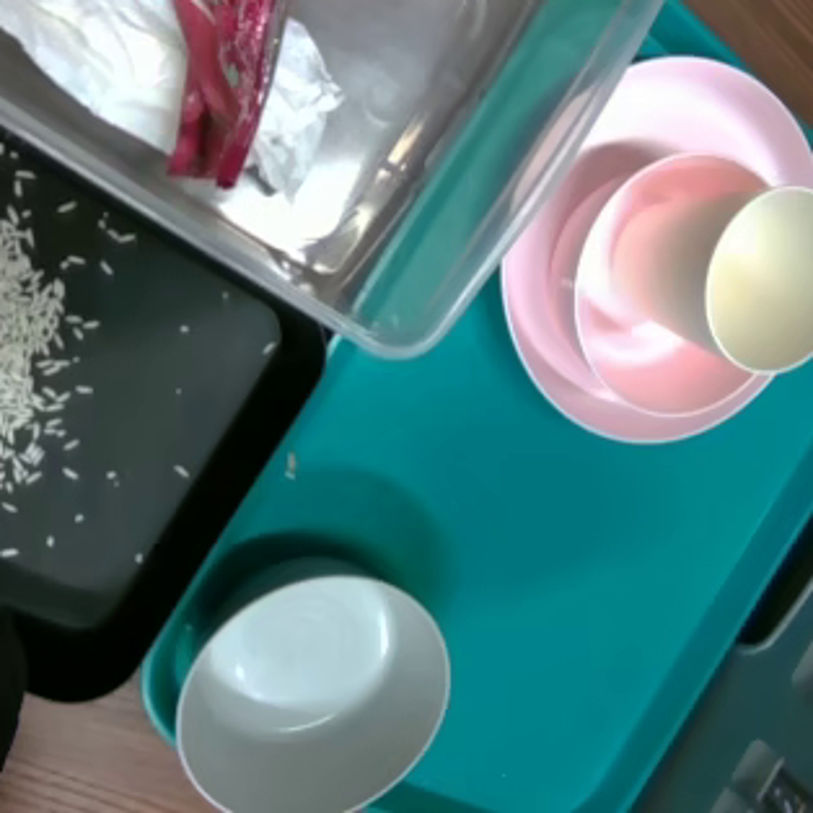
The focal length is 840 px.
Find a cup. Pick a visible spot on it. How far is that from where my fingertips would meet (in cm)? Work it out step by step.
Where the fingertips would meet: at (419, 647), depth ≈ 9.5 cm
Cup: at (311, 705), depth ≈ 40.6 cm
Ahead = object depth - fingertip depth = 40.6 - 9.5 = 31.1 cm
Right of the fingertips ≈ -5.5 cm
Down from the fingertips ≈ 13.8 cm
Straight-line distance = sqrt(ahead^2 + right^2 + down^2) = sqrt(31.1^2 + (-5.5)^2 + 13.8^2) = 34.5 cm
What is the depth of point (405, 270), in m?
0.36
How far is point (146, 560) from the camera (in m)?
0.37
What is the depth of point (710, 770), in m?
0.47
